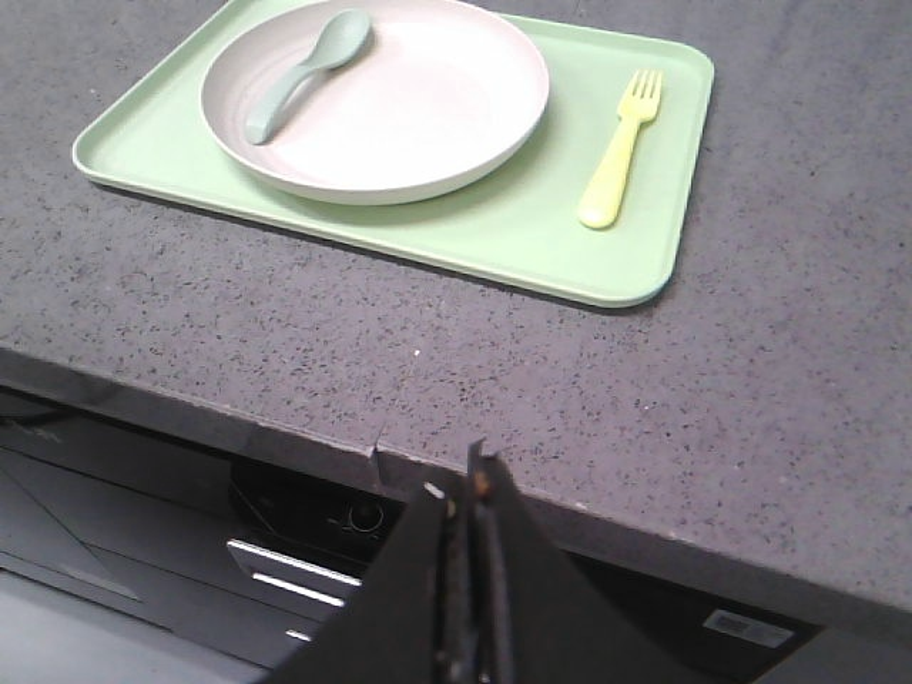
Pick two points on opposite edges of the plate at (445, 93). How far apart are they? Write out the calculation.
Actual size: about 21.6 cm
Edges: (201, 102), (546, 102)
Apparent size = 546 - 201 = 345 px
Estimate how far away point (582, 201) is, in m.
0.416
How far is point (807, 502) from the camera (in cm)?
30.2
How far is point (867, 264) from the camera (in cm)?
38.9
